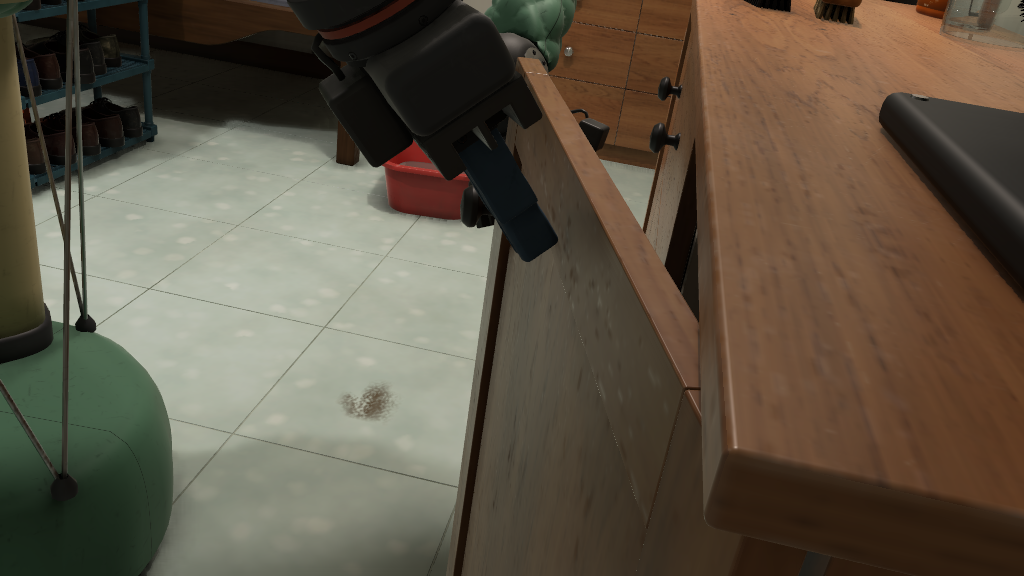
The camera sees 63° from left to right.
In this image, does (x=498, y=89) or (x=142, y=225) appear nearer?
(x=498, y=89)

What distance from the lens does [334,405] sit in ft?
5.035

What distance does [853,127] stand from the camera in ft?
1.577

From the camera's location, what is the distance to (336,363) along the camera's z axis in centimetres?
166.1

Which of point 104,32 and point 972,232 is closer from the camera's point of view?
point 972,232

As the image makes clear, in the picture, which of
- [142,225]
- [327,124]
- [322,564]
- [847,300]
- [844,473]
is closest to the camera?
[844,473]

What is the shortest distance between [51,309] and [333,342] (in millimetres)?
564

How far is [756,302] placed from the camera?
246 mm

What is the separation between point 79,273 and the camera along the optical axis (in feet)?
6.052

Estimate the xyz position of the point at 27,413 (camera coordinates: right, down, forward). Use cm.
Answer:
(-60.8, 15.7, 105.8)

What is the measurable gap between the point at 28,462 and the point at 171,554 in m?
0.267

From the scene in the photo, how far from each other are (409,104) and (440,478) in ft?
3.771

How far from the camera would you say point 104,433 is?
3.431ft

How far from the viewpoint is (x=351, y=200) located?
2448 millimetres

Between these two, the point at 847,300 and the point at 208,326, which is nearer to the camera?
the point at 847,300

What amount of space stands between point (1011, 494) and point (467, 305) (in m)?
1.793

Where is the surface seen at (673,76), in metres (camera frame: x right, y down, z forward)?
(0.566, -0.742, 2.960)

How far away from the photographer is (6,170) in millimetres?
1057

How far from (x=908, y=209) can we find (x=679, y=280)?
0.389 metres

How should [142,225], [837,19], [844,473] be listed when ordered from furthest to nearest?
1. [142,225]
2. [837,19]
3. [844,473]

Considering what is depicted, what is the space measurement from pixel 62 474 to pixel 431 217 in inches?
61.04

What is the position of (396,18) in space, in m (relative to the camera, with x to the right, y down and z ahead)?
(-0.044, -0.102, 0.320)

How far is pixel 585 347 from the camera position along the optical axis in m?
0.367
